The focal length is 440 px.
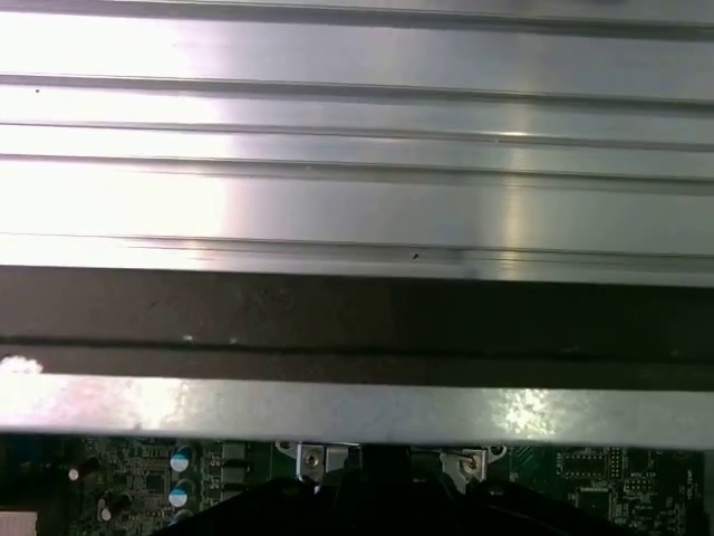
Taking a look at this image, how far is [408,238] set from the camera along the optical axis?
22.2 cm

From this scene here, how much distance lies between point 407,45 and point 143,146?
0.141m

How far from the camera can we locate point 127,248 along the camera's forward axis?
220 millimetres

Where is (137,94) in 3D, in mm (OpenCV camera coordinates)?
(-108, -89, 217)

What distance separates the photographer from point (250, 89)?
0.717 ft

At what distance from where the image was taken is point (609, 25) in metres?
0.223

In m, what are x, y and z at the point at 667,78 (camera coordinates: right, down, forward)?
(0.159, -0.099, 0.222)

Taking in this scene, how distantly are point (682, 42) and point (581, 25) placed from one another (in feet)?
0.169

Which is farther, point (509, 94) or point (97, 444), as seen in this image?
point (509, 94)

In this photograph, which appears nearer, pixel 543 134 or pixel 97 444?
pixel 97 444

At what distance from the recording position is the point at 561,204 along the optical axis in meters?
0.224

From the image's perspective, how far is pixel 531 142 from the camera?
0.223 meters

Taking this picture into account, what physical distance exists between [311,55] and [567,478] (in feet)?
0.771

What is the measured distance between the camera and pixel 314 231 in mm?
226

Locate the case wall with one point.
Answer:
(357,324)

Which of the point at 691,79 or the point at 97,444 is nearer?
the point at 97,444

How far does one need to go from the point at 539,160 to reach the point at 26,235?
259mm

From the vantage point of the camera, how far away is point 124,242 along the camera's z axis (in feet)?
0.724
